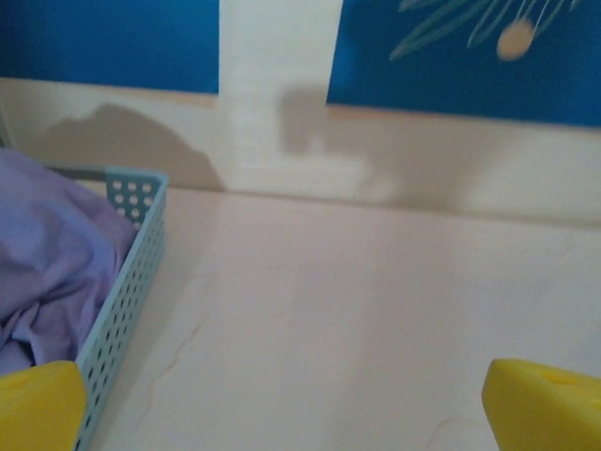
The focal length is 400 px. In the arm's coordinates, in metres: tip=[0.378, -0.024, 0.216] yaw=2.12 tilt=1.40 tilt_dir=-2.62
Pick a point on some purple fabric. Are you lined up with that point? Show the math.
Purple fabric: at (39, 246)
Where the gripper would land, going straight down: below the image
Error right in the image ≈ -0.148 m
Error up in the image ≈ 0.148 m
Image right, in the arm's axes = (cos(yaw), sin(yaw)) = (cos(2.12), sin(2.12)) = (-0.522, 0.853)
Image up, in the arm's axes = (-sin(yaw), cos(yaw)) = (-0.853, -0.522)
Move = error right · image right + error up · image up = -0.148 · (-0.522, 0.853) + 0.148 · (-0.853, -0.522) = (-0.049, -0.204) m
Goal = tip + move = (0.378, -0.024) + (-0.049, -0.204) = (0.329, -0.228) m
Length of the move = √((-0.049)² + (-0.204)²) = 0.210 m
Lined up (within 0.02 m)? 0.210 ≥ 0.02, so no
